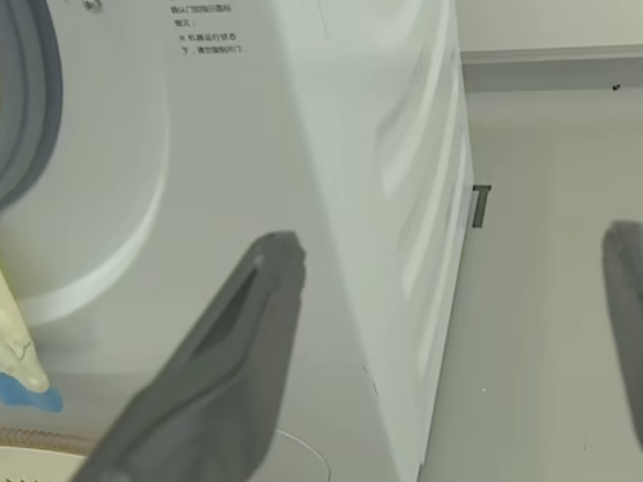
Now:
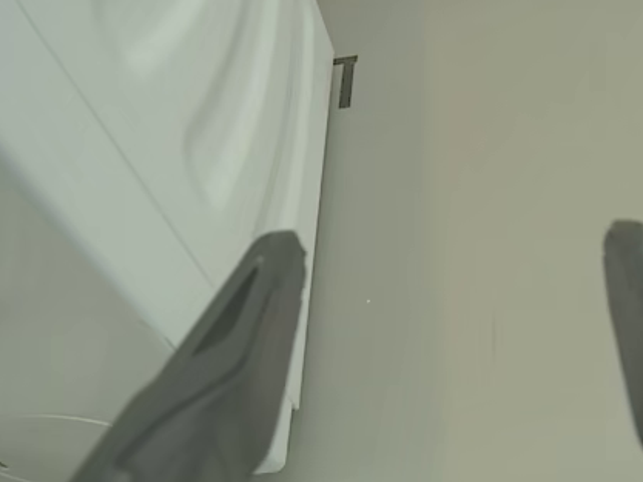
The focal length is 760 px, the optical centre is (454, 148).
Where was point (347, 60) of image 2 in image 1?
[483, 188]
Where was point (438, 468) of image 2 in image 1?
out of view
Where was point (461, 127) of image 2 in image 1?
[574, 261]
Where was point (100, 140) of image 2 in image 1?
[366, 237]
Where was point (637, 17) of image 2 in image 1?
out of view
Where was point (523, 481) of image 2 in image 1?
out of view
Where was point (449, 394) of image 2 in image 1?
[545, 479]
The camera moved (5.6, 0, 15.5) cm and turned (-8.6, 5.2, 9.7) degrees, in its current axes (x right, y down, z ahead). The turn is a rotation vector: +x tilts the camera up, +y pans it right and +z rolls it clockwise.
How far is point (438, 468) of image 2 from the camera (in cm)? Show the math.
Same point in image 1: out of view, so can't triangulate
Depth by eye ≈ 46.8 cm
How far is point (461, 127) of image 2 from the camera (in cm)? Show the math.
Same point in image 1: (574, 261)
Lens distortion: small
Corrected for the turn = (574, 261) rotated by (8.6, -5.2, -9.7) degrees = (511, 130)
Disparity in x = 511 - 461 = 50 px
Pixels from centre = 511 - 454 = 57 px
Depth = (focal length × move right - pixels from centre × move ahead) / disparity = (760 × 5.6 - 57 × 15.5) / 50 = (4256 - 883.5) / 50 = 3372.5 / 50 = 67.5 cm
